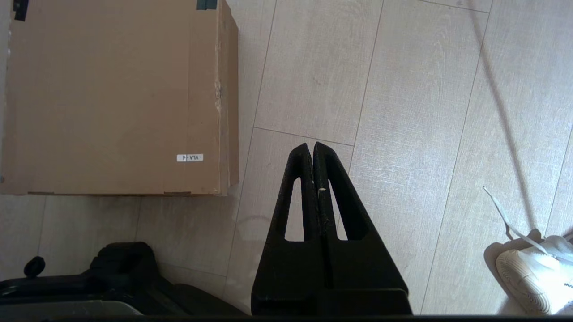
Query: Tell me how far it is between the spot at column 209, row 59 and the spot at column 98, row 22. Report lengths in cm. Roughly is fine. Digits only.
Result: 19
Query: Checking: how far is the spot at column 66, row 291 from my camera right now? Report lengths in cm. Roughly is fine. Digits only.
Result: 39
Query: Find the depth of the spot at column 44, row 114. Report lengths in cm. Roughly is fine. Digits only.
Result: 45
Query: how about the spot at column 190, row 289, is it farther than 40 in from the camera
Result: No
